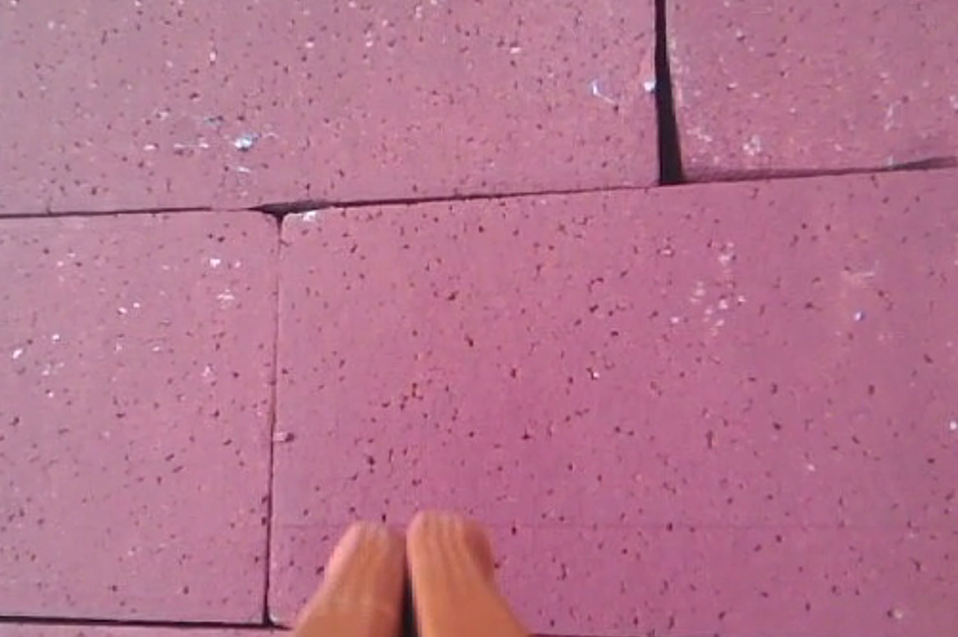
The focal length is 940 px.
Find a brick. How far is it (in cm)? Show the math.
Pixel: (39, 409)
Opposite edges: (41, 220), (41, 613)
Size in pixels = 613 - 220 = 393 px
Real size ≈ 11.9 cm
Distance from the camera = focal length * real size / size in pixels = 940 * 11.9 / 393 = 28.5 cm
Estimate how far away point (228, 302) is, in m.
0.279
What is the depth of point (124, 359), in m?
0.282
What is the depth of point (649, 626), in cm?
23.8
